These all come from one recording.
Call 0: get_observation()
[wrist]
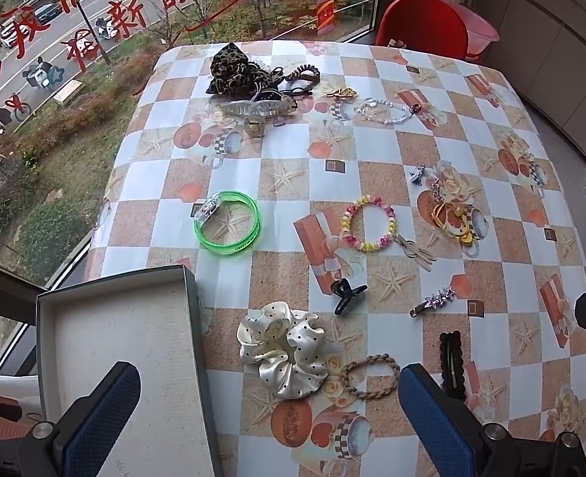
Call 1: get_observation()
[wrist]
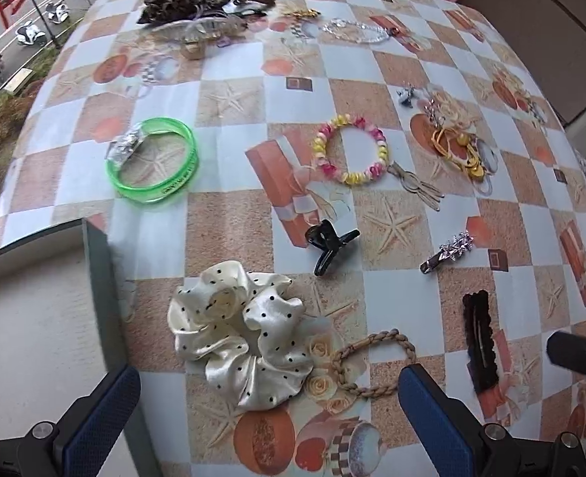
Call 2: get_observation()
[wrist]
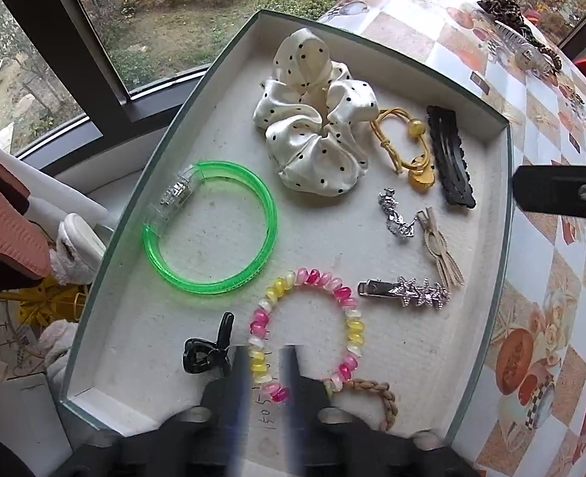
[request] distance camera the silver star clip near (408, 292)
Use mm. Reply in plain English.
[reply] Roughly 171 mm from the viewpoint.
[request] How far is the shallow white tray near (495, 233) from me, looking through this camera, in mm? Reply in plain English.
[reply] That's 175 mm.
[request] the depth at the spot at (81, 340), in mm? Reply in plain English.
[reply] It's roughly 128 mm from the lens.
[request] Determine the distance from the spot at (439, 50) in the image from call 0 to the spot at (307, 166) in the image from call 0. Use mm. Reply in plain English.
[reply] Close to 900 mm.
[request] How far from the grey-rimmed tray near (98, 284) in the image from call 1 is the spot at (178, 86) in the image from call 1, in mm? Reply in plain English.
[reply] Around 208 mm, point to point.
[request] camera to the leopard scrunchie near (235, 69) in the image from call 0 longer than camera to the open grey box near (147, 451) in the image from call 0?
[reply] Yes
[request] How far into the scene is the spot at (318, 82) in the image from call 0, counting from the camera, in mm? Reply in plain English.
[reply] Somewhere near 470 mm.
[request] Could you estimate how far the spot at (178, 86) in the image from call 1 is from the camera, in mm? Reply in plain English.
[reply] 267 mm.
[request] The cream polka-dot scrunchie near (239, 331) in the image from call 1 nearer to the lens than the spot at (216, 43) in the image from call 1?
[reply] Yes
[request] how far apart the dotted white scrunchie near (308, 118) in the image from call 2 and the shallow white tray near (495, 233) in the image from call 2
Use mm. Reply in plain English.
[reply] Just about 140 mm.
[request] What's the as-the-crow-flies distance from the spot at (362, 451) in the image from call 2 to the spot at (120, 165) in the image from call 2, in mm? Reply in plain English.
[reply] Approximately 827 mm.
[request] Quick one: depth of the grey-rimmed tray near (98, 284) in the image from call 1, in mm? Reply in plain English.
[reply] I'd say 166 mm.
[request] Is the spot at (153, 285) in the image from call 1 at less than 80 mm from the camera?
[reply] No
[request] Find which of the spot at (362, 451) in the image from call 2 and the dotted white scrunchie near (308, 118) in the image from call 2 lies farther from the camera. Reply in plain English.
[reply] The dotted white scrunchie near (308, 118) in the image from call 2 is the more distant one.
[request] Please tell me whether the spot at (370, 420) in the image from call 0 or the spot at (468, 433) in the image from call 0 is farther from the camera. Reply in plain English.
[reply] The spot at (370, 420) in the image from call 0 lies farther out.
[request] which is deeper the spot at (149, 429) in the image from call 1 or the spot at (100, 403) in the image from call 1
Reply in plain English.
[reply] The spot at (149, 429) in the image from call 1 is farther.
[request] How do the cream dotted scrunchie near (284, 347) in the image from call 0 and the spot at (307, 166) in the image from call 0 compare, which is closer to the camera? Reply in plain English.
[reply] It looks like the cream dotted scrunchie near (284, 347) in the image from call 0 is nearer.
